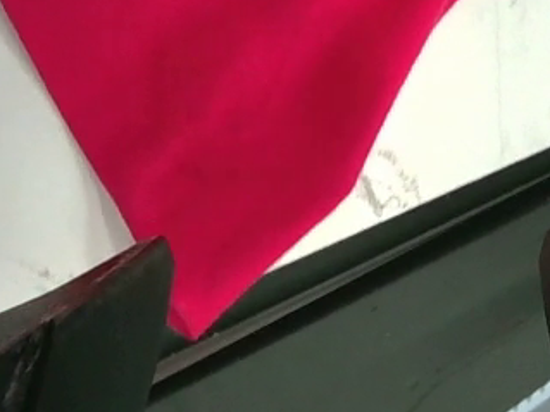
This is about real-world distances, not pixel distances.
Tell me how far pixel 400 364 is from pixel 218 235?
12.5 centimetres

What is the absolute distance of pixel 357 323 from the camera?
28.9cm

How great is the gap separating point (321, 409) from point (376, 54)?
15.2 centimetres

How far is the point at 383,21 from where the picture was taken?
0.239 meters

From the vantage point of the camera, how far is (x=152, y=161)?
219 mm

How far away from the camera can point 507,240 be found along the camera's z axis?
1.060ft

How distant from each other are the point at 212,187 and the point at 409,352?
135mm

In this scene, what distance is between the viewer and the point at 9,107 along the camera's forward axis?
199mm

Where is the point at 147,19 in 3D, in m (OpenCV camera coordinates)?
(-0.037, -0.055, 0.202)

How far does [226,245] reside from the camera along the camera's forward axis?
0.233 metres

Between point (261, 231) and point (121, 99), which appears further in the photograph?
point (261, 231)

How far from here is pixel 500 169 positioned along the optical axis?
0.308 metres

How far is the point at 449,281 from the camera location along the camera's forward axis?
0.310 metres

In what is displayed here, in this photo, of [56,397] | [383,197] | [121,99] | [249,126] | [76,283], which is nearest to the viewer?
[56,397]

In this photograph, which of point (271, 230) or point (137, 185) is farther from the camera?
point (271, 230)

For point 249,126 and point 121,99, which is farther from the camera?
point 249,126

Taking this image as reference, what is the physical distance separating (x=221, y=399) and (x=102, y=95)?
0.412 ft

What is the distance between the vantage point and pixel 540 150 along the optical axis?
319 mm

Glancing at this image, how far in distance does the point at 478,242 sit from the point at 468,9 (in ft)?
0.359

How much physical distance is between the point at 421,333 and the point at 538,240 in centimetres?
8.3

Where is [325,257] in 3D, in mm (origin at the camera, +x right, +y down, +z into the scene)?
(20, 21, 273)

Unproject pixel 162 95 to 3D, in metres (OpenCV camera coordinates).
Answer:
(-0.034, -0.034, 0.214)

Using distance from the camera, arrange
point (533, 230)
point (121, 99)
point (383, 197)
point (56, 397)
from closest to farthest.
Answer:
point (56, 397) < point (121, 99) < point (383, 197) < point (533, 230)
